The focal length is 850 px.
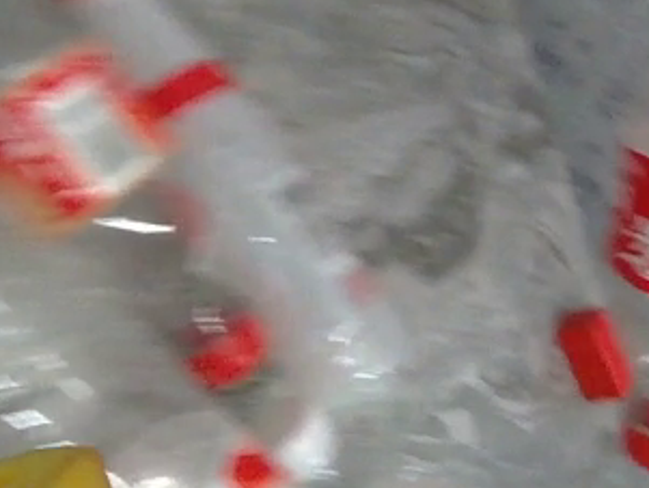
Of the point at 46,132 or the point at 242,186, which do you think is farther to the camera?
the point at 242,186

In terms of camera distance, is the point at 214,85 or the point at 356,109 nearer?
the point at 214,85

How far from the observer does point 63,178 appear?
0.881 feet

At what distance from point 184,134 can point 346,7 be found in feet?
0.63

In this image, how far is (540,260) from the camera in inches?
23.09

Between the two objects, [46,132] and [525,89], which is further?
[525,89]

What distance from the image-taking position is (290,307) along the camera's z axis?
33.5cm

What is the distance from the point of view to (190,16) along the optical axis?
1.292ft

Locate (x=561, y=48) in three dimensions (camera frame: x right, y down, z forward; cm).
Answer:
(20.8, -17.2, 71.5)

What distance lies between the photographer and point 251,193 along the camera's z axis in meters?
0.33

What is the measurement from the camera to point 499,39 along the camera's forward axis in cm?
61.3

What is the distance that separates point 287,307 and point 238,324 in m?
0.02

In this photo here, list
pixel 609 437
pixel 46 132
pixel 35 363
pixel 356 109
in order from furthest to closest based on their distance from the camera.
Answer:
1. pixel 609 437
2. pixel 356 109
3. pixel 35 363
4. pixel 46 132

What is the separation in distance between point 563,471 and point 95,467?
0.50m

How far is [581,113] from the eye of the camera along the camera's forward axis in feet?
2.34

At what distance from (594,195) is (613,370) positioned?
7.89 inches

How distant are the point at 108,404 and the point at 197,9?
0.19 meters

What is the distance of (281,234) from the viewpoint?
0.33m

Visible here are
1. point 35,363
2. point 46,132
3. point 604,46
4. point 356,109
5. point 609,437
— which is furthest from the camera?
point 604,46

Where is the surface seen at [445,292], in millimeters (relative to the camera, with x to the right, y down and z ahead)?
(71, 28, 493)

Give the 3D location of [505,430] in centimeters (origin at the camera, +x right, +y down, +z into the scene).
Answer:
(10.9, 11.2, 50.8)

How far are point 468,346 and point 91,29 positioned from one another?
0.913ft

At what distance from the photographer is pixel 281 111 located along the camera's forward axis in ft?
1.39
